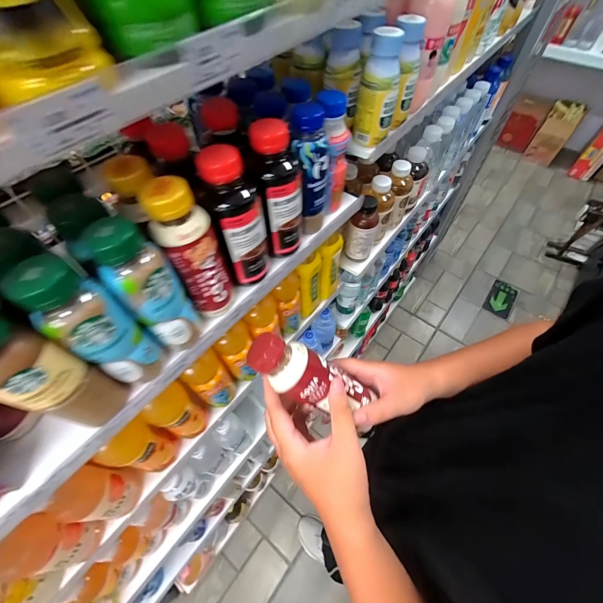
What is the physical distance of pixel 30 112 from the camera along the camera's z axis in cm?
14.7

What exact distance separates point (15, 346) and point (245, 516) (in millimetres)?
1375

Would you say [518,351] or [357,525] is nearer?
[357,525]

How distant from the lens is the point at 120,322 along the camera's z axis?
0.26m

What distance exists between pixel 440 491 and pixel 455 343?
1.58 metres

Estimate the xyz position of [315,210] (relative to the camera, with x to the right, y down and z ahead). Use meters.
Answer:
(0.020, -0.132, 0.419)

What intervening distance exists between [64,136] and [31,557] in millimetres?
479

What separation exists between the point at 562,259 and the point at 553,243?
0.473ft

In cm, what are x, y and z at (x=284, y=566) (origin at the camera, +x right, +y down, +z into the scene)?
(-6.7, 106.2, 116.8)

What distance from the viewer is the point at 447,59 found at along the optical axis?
50.4cm

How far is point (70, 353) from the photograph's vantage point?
243 millimetres

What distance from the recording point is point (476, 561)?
0.23 meters

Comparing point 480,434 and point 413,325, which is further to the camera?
point 413,325

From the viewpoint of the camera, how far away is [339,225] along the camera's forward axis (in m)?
0.49

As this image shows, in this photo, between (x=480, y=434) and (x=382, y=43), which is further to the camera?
(x=382, y=43)

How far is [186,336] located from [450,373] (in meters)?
0.33

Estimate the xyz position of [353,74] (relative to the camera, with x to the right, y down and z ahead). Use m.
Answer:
(0.074, -0.318, 0.409)

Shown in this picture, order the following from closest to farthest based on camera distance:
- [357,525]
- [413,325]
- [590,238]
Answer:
[357,525]
[413,325]
[590,238]

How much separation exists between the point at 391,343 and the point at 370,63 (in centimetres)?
148.7

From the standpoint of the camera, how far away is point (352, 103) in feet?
1.42

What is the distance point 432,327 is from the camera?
1756mm

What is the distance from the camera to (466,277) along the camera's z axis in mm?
1990

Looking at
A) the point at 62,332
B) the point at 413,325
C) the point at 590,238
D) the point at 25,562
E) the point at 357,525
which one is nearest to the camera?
the point at 62,332
